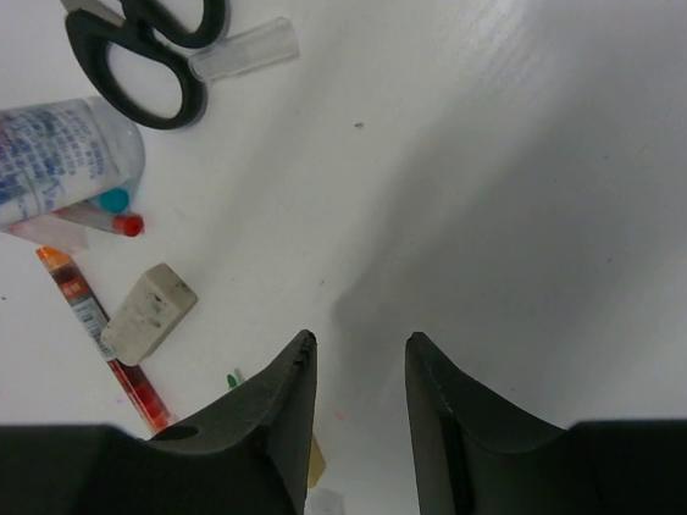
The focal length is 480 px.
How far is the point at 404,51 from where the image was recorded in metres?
0.122

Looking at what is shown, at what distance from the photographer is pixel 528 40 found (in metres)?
0.110

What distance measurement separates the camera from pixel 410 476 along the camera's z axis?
0.186m

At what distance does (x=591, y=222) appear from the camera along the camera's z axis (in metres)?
0.120

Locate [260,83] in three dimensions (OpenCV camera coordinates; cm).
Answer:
(-2.4, -5.1, 14.3)

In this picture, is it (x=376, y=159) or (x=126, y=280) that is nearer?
(x=376, y=159)

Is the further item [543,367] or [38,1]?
[38,1]

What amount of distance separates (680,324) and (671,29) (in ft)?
0.238

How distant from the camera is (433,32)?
0.386ft

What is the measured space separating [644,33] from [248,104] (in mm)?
105

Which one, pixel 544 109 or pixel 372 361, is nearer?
pixel 544 109

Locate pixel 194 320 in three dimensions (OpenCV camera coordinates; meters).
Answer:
(-0.061, 0.026, 0.199)

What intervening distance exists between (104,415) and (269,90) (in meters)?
0.210

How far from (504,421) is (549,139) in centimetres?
7.3

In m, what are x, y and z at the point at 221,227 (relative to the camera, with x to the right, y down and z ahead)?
(-0.043, -0.011, 0.172)

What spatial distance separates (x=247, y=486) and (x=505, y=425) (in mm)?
40

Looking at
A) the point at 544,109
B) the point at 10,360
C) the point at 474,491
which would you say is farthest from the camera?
the point at 10,360

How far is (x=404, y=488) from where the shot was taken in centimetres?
19.0

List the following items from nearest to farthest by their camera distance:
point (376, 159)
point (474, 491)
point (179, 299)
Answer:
point (474, 491), point (376, 159), point (179, 299)

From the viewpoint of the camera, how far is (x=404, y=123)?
13.0 cm

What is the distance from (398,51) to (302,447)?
102mm

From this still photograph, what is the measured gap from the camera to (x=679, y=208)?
111 millimetres

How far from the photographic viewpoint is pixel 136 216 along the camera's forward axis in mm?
185
